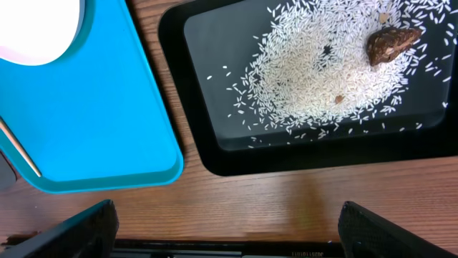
Prompt: Which way is the black tray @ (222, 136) from the fingertips, left or right, and how far (inches)? Just the number. Use signs: + is right.
Response: -0.3

Prompt: Can you tell how far the black tray is from the camera (inches)? Just the number.
Response: 11.8

